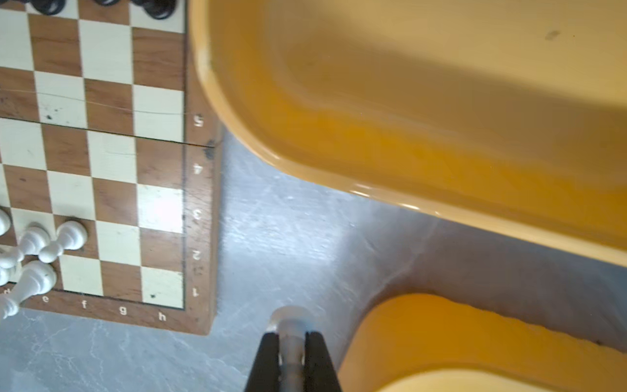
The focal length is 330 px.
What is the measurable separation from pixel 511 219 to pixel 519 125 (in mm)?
72

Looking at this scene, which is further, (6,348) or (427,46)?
(6,348)

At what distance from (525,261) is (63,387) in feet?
1.12

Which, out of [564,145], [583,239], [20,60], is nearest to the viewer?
[583,239]

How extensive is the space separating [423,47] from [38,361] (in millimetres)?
336

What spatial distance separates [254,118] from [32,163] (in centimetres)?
14.3

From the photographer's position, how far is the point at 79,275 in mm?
199

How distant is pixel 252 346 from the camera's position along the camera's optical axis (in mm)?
240

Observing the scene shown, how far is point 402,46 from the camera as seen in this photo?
0.16 metres

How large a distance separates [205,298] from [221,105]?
134 mm

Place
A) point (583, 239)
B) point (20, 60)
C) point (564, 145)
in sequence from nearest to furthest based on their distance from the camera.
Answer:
point (583, 239) < point (20, 60) < point (564, 145)

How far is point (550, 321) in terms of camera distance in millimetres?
227

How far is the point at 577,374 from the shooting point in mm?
179

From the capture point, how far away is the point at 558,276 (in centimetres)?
21.3

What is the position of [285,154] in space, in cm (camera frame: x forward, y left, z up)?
(11.6, 1.0, 1.4)

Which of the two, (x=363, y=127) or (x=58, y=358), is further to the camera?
(x=58, y=358)

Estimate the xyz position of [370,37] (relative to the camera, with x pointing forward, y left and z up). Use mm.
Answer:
(156, -27, 73)

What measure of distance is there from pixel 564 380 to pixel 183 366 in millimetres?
229

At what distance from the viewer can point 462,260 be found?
0.688ft

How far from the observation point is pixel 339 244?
206 mm

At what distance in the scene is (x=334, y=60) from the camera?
16.0 cm

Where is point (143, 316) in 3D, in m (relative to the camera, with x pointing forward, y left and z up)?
(0.211, 0.109, -0.071)

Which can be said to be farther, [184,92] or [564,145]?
[564,145]
